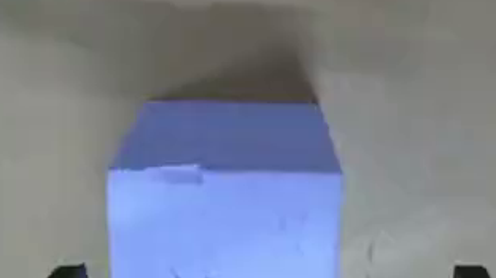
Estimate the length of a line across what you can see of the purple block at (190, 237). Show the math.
True span ~ 5.4 cm
Edge pixels: (110, 237), (337, 237)
Span in the image = 337 - 110 = 227 px
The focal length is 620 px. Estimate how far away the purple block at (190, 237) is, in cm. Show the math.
Depth = focal length * true span / span in the image = 620 * 5.4 / 227 = 14.7 cm
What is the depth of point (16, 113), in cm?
20.4
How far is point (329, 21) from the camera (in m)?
0.206
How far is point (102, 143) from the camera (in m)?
0.209
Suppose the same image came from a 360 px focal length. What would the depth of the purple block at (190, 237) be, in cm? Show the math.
Depth = focal length * true span / span in the image = 360 * 5.4 / 227 = 8.6 cm
